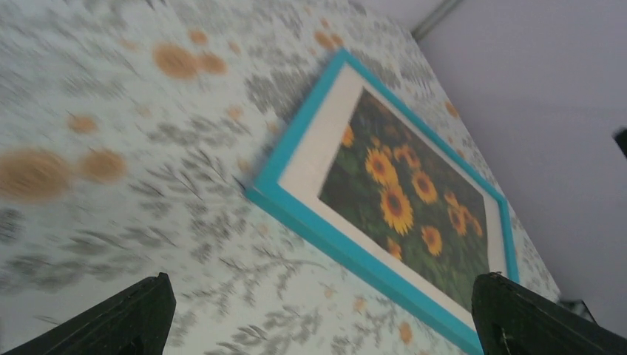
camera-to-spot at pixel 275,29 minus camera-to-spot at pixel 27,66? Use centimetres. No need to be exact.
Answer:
Around 22 centimetres, I think.
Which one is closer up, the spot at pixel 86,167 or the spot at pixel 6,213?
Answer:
I'd say the spot at pixel 6,213.
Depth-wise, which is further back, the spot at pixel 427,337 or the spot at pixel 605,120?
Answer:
The spot at pixel 605,120 is further away.
